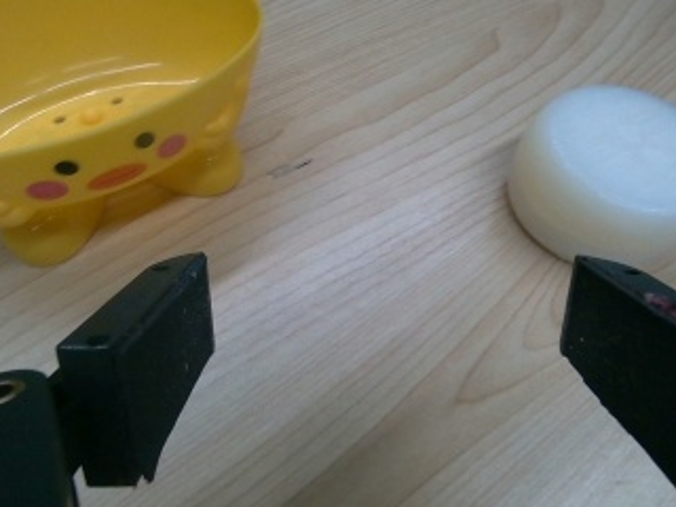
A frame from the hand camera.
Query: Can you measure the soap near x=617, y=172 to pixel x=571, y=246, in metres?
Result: 0.028 m.
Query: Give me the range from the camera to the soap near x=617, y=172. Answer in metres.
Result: 0.147 m.
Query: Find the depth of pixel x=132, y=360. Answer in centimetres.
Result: 6.4 cm.
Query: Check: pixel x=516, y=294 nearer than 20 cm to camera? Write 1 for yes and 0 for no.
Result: 1
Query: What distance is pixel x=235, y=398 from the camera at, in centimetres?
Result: 14.1 cm.
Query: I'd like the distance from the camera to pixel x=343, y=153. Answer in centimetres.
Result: 19.4 cm.
